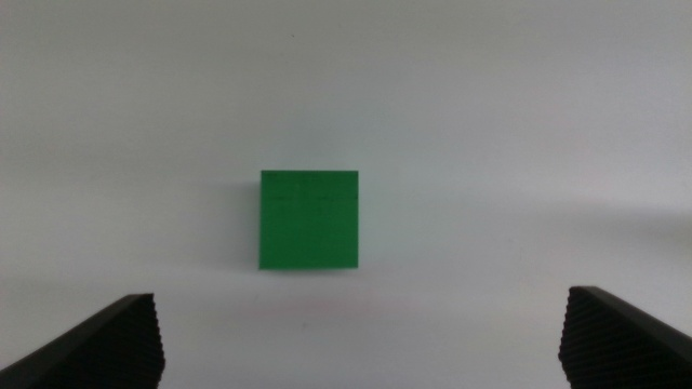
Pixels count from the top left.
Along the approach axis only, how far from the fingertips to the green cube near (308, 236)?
I'd say 4.9 inches.
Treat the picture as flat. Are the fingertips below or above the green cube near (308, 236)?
In the picture, the fingertips are below the green cube near (308, 236).
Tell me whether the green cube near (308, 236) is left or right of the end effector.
I'd say left.
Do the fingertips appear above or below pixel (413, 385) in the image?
The fingertips appear above pixel (413, 385) in the image.
